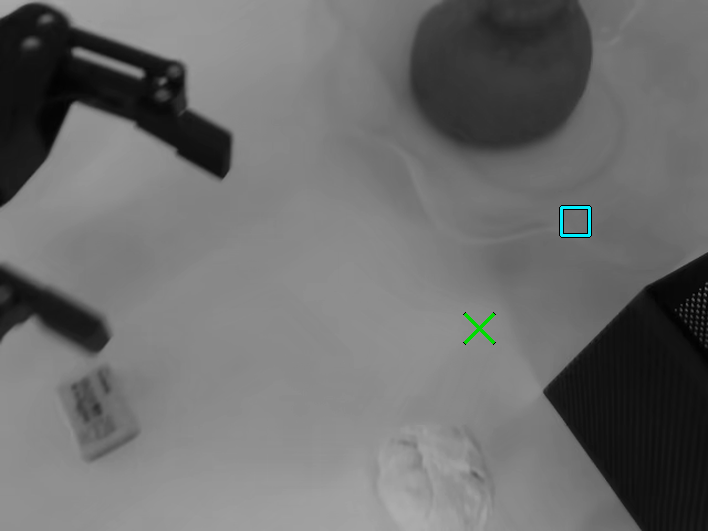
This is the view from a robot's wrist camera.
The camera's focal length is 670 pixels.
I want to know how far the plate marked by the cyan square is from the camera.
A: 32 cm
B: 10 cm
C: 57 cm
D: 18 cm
A
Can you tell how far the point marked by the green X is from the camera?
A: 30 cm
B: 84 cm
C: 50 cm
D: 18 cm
A
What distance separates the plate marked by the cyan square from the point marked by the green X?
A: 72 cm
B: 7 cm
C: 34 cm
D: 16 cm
B
